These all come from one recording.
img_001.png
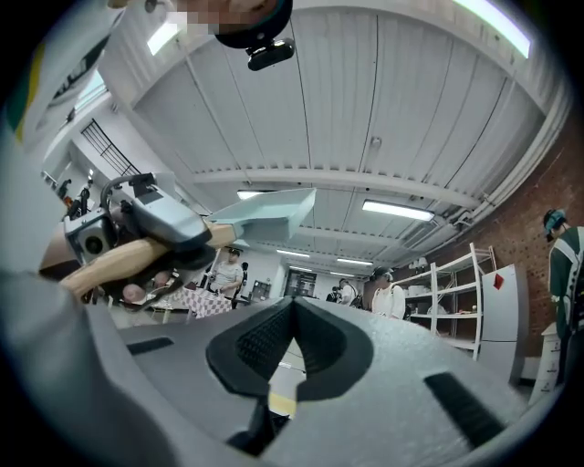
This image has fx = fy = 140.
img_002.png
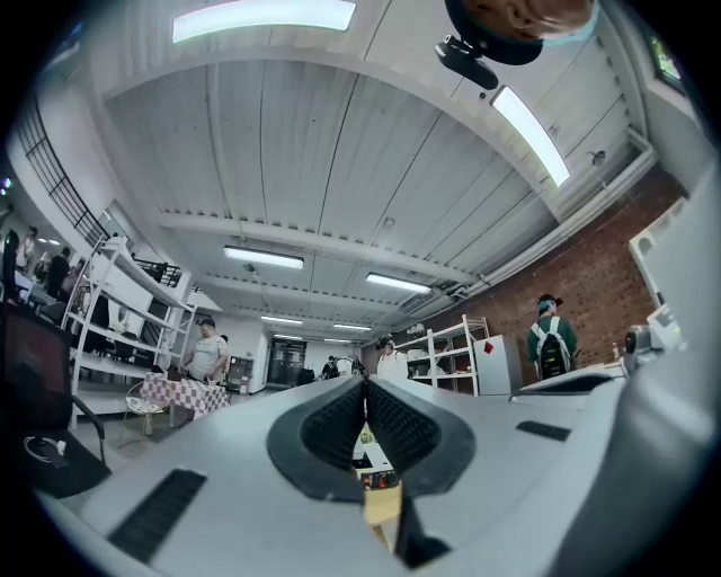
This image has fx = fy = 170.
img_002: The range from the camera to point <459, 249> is 254 centimetres.
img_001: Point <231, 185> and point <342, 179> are 231 centimetres apart.
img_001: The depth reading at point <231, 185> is 281 centimetres.
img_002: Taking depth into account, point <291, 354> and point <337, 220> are 504 centimetres apart.
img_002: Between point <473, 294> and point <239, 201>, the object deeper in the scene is point <473, 294>.
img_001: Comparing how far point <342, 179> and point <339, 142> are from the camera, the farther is point <342, 179>.
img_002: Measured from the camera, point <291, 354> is 540 centimetres away.
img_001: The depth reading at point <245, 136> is 170 centimetres.
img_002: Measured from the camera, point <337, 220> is 211 centimetres away.
